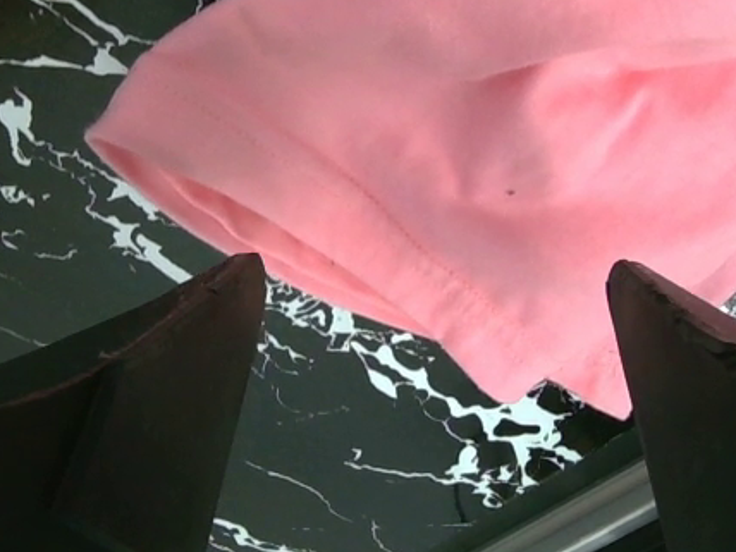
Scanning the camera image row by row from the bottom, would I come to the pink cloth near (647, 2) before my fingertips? No.
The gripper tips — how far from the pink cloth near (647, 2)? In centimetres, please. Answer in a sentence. The gap between the jaw tips and the pink cloth near (647, 2) is about 7.4 cm.
